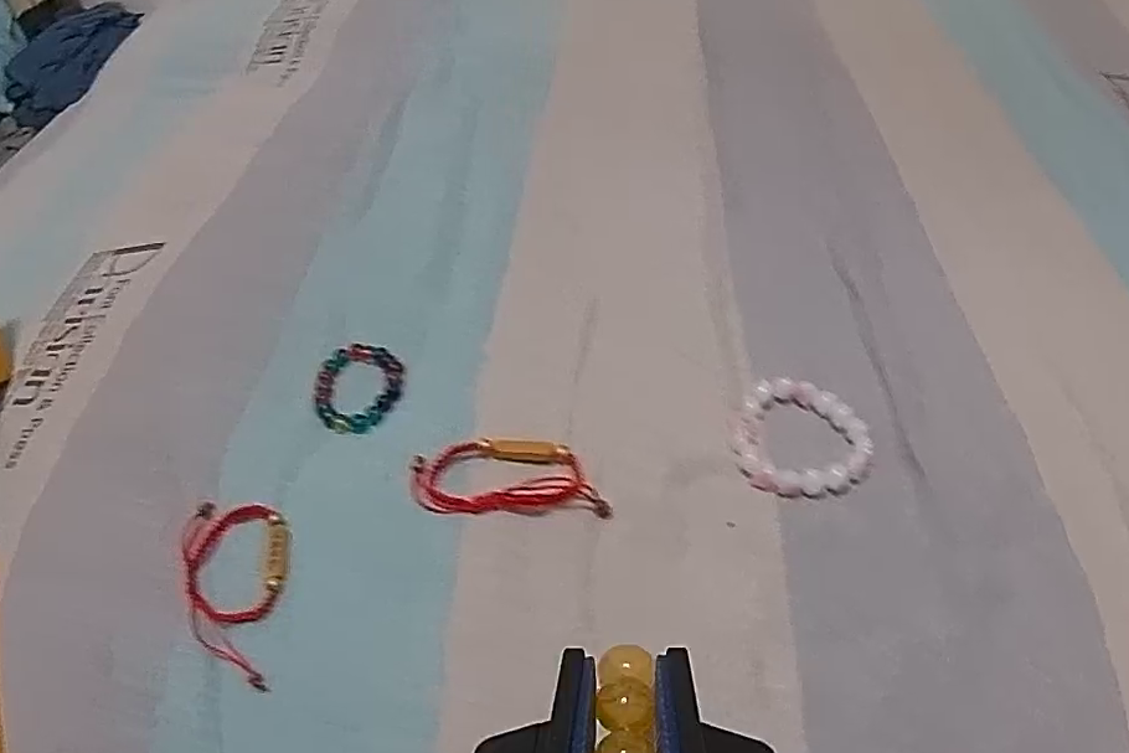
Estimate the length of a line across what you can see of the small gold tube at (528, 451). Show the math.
Real size: about 4.1 cm
Edges: (485, 450), (568, 453)
Size in the image = sqrt((568 - 485)^2 + (453 - 450)^2) = 83 px
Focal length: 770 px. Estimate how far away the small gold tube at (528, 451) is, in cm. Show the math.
Distance from the camera = focal length * real size / size in the image = 770 * 4.1 / 83 = 38.0 cm
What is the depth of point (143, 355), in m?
0.452
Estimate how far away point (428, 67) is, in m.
0.695
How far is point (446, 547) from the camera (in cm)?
34.1
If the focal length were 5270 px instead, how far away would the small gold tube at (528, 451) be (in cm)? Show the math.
Distance from the camera = focal length * real size / size in the image = 5270 * 4.1 / 83 = 260.3 cm
